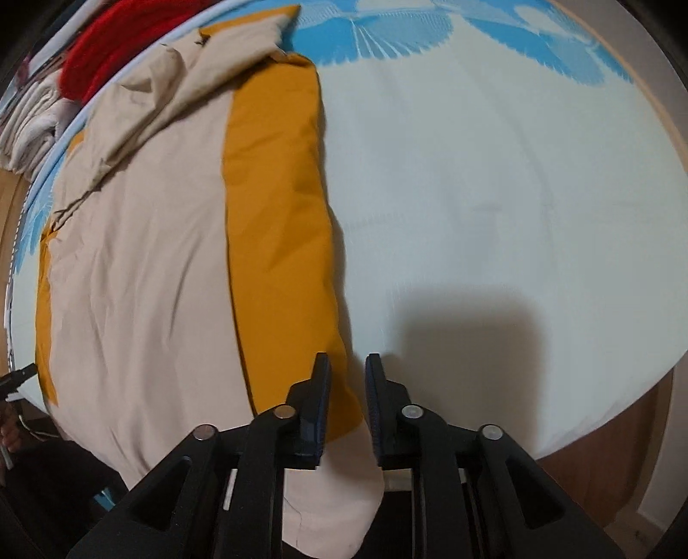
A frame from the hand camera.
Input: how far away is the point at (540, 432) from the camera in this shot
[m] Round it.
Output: Around 0.13 meters.
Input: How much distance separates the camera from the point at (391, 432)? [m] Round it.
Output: Depth: 0.07 meters.
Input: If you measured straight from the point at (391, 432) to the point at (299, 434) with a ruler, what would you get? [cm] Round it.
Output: Close to 3 centimeters.
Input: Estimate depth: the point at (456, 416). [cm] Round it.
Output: Its depth is about 14 centimeters.
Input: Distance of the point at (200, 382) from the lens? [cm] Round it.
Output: Roughly 17 centimeters.
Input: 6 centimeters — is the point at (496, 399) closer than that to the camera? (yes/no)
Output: No
